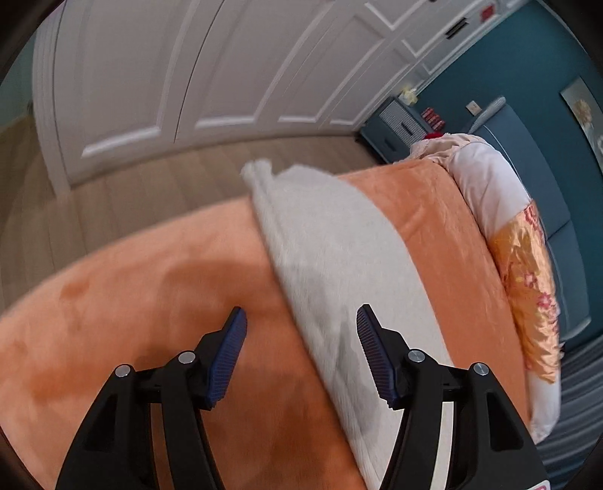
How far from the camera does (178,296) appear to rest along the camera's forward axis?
0.315ft

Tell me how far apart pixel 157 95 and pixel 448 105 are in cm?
171.3

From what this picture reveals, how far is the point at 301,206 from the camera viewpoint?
0.528ft

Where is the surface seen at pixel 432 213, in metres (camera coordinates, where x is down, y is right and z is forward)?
(-0.055, 0.192, 0.305)

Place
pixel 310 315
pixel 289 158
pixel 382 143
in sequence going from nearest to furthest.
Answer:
pixel 310 315, pixel 289 158, pixel 382 143

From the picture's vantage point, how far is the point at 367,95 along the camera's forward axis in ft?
3.393

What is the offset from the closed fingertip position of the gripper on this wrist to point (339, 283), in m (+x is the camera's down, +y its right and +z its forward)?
(-0.015, 0.023, 0.015)

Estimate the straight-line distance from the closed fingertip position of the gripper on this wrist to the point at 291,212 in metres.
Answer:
0.065

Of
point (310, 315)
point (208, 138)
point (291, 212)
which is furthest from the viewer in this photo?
point (208, 138)

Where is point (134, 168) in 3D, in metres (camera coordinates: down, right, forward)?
(-0.263, -0.538, 0.566)

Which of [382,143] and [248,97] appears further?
[382,143]

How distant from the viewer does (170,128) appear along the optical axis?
1.856 ft

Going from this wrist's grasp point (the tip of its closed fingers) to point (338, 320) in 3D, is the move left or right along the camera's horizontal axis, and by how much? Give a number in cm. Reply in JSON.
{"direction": "right", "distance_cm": 2.1}

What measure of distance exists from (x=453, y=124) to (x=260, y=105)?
1.335 meters

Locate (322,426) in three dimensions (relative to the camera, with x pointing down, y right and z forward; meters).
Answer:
(0.097, 0.011, 0.102)

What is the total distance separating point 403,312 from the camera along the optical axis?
0.541 feet

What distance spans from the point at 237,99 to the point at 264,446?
85.5 centimetres

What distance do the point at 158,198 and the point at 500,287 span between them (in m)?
1.049

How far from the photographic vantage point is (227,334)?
8.4cm

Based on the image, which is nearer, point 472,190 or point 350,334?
point 350,334

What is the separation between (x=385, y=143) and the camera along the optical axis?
4.243ft

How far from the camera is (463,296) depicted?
10.31 inches

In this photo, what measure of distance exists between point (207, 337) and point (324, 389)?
0.073 m

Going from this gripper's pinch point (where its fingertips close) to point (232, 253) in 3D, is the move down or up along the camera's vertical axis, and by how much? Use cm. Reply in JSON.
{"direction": "up", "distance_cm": 3.4}

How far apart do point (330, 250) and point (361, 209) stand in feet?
0.207

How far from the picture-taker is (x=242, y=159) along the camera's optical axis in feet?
2.687
